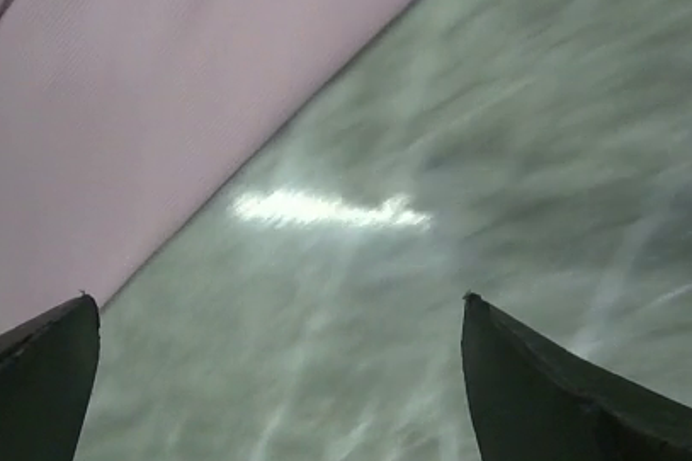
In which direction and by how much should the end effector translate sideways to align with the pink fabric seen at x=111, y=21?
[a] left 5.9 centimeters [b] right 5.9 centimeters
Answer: a
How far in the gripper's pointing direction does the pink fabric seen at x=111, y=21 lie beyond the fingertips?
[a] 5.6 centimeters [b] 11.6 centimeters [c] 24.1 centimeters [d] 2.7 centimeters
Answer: b
